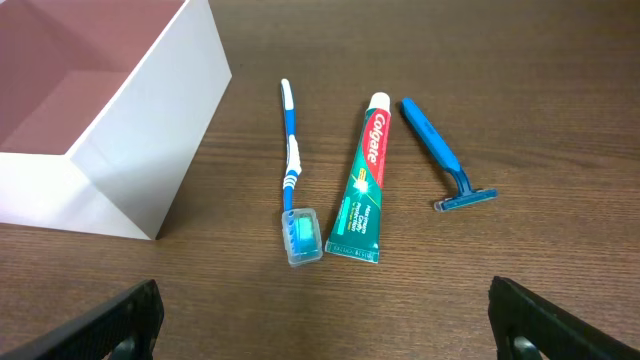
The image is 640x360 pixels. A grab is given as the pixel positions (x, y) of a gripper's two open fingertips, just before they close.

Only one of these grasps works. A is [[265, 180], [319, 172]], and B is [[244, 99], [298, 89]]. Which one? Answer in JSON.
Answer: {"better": "A", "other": "off_balance"}

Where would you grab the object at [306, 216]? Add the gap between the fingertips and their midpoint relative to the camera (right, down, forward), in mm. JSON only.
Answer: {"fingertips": [[274, 161], [312, 154]], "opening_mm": 31, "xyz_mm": [-19, -17, 266]}

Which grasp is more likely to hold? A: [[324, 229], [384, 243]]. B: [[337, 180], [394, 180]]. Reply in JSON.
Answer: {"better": "B", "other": "off_balance"}

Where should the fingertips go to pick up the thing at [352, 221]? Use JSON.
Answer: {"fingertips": [[338, 167], [397, 173]]}

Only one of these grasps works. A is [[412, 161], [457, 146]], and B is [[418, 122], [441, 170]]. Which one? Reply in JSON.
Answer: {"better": "A", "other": "too_narrow"}

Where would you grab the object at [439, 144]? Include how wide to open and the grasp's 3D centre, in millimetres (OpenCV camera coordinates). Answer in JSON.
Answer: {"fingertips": [[413, 157], [450, 143]], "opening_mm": 35, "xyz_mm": [92, -23, 259]}

